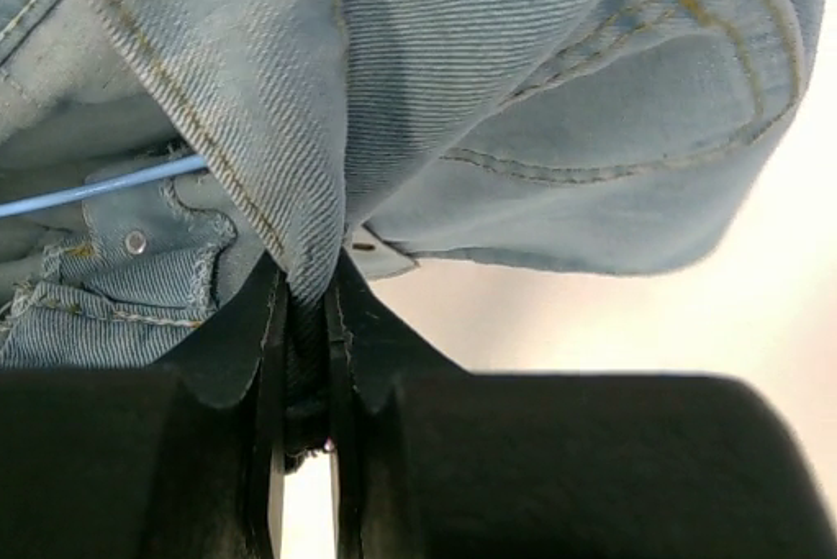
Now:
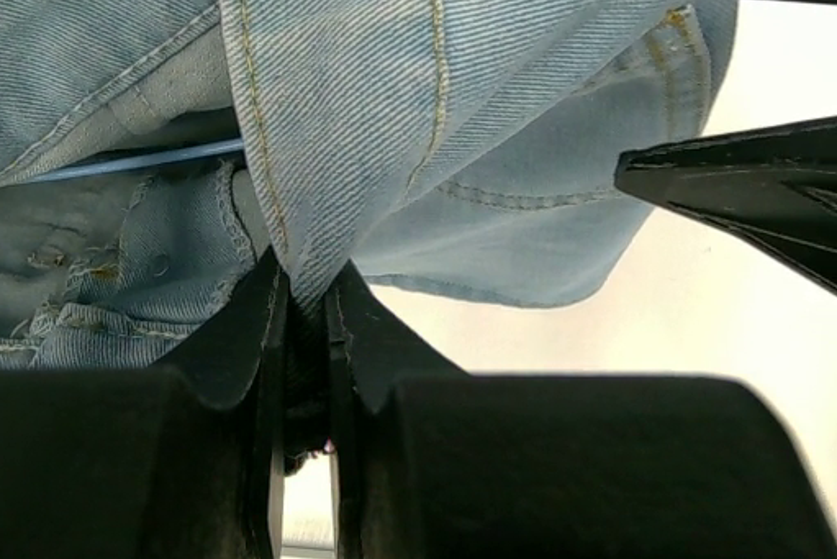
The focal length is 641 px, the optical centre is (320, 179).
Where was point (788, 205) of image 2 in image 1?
moved
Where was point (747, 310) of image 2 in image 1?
out of view
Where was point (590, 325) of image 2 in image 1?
hidden
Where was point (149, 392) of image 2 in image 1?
on the gripper
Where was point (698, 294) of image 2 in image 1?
out of view
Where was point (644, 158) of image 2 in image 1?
moved
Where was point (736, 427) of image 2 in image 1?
on the gripper
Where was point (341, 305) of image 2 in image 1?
on the gripper
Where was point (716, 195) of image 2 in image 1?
moved
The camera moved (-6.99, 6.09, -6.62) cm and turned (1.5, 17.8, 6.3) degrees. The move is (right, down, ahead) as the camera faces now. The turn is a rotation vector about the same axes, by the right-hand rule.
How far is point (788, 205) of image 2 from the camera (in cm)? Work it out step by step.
Match in image 1: it moved, so can't triangulate
Estimated depth ≈ 13.3 cm
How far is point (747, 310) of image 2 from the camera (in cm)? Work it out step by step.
Match in image 1: out of view, so can't triangulate
Estimated depth ≈ 47.4 cm
